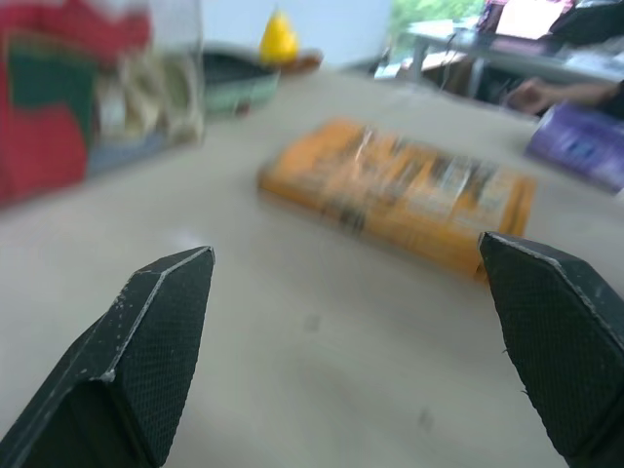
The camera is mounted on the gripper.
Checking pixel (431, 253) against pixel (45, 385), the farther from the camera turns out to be pixel (431, 253).
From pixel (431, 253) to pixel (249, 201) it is 164 millimetres.
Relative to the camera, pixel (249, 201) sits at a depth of 349 millimetres.
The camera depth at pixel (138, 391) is 61 millimetres.
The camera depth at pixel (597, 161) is 445 millimetres.
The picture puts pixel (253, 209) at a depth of 339 millimetres.
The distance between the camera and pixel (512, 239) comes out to 91 millimetres.
